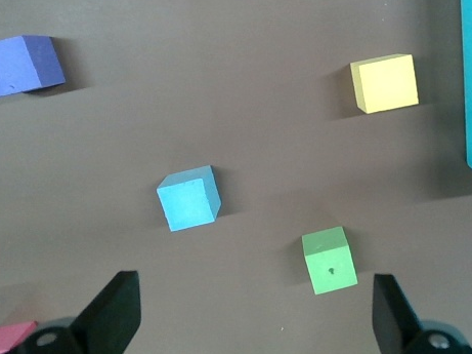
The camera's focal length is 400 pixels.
1. How far forward is the block at x=20, y=64, measured from the fingertips along where the gripper points? Measure in cm.
31.2 cm
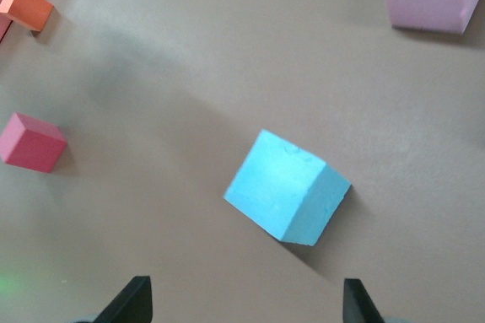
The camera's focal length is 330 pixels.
2. How far forward is the block at x=283, y=186, measured from the fingertips along where the gripper points? Measure in cm.
6.9 cm
